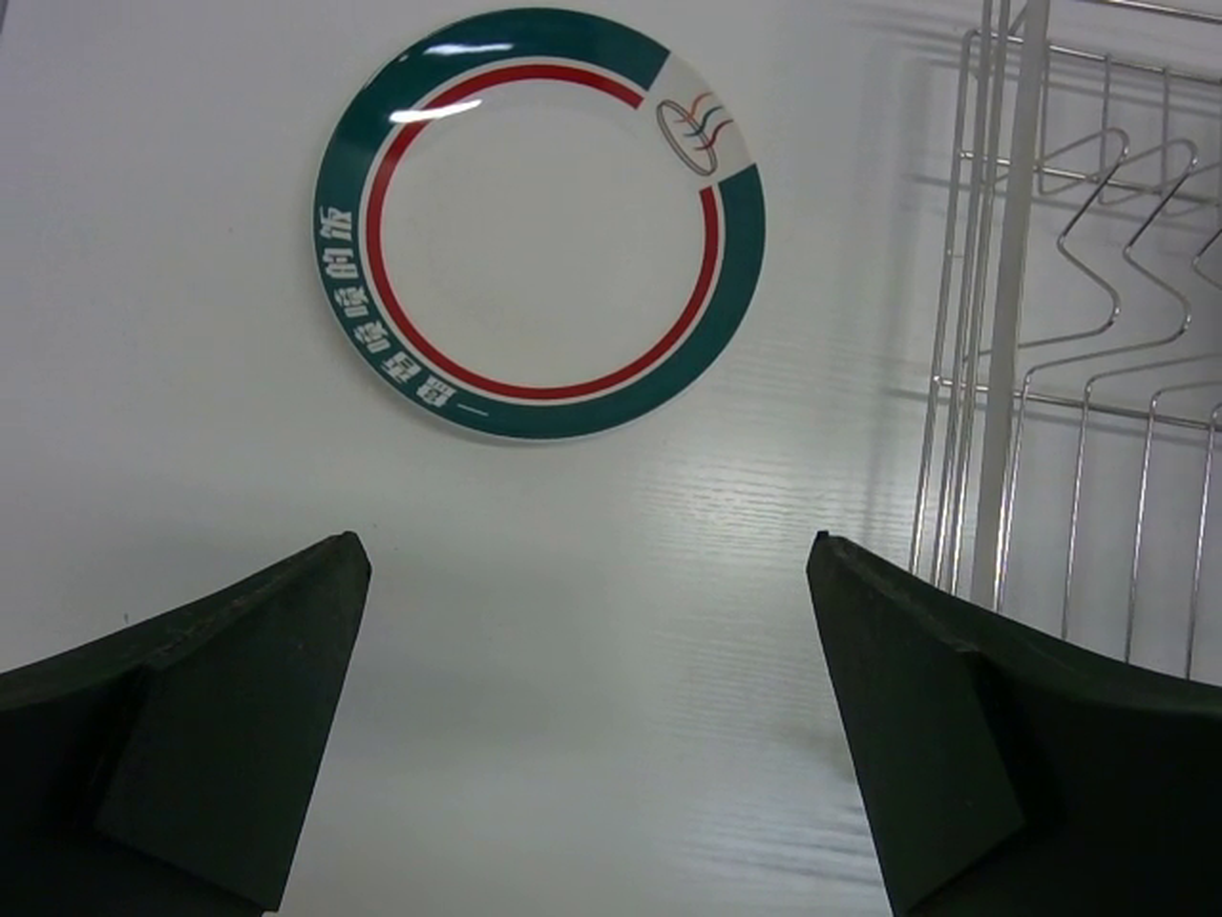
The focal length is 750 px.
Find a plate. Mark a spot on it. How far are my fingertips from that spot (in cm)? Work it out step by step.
Where the fingertips would meet: at (584, 552), depth: about 14.9 cm
Plate: at (541, 195), depth: about 34.5 cm
Forward = object depth - fingertip depth = 34.5 - 14.9 = 19.6 cm
Right of the fingertips: about -2.9 cm
Down from the fingertips: about -14.0 cm
Total distance = sqrt(forward^2 + right^2 + down^2) = sqrt(19.6^2 + (-2.9)^2 + (-14.0)^2) = 24.3 cm
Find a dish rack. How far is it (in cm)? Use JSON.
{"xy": [1072, 501], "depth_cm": 35.1}
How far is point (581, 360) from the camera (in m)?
0.336
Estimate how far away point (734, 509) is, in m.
0.340
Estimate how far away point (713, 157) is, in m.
0.344
